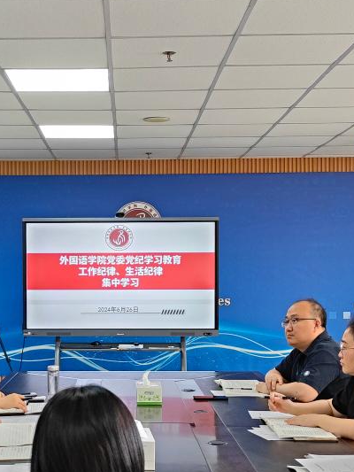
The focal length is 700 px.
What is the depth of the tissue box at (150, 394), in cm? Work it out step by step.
Opposite edges: (136, 394), (162, 394)
Actual size ≈ 13.2 cm
Size in pixels = 162 - 136 = 26 px
Distance from the camera = focal length * actual size / size in pixels = 700 * 13.2 / 26 = 355.4 cm
